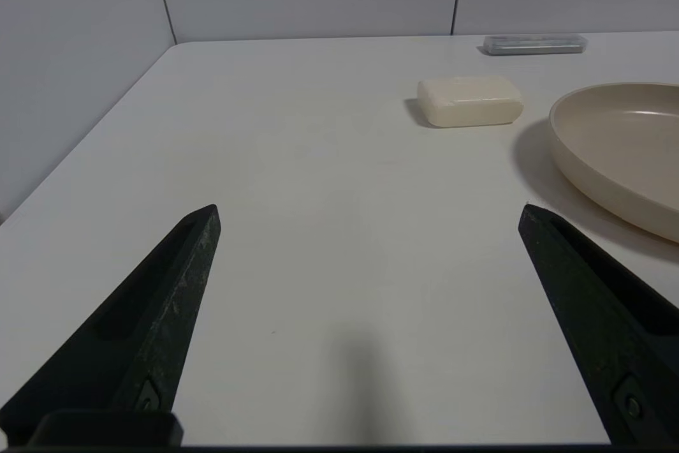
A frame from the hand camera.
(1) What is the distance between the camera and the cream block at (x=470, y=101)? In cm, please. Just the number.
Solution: 38.7
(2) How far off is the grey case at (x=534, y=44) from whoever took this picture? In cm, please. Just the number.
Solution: 54.5
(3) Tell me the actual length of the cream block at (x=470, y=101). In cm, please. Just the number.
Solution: 9.5
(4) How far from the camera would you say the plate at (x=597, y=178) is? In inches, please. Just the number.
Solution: 11.0
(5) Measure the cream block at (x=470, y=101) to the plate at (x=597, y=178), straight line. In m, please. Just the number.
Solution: 0.145
